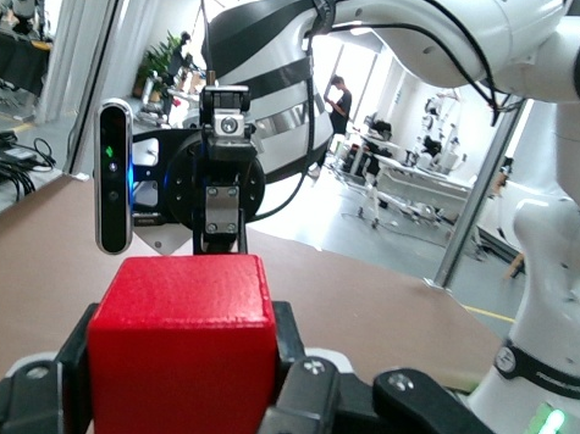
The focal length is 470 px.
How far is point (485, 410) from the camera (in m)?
0.90
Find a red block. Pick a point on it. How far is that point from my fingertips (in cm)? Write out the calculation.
Where the fingertips would meet: pixel (190, 326), depth ~ 16.4 cm
Red block: pixel (182, 328), depth ~ 12.5 cm
Forward = object depth - fingertip depth = 12.5 - 16.4 = -3.9 cm
Right of the fingertips ~ 0.0 cm
Down from the fingertips ~ -1.4 cm
Straight-line distance = sqrt(forward**2 + right**2 + down**2) = sqrt((-3.9)**2 + 0.0**2 + (-1.4)**2) = 4.1 cm
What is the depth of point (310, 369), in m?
0.11
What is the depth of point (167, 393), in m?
0.13
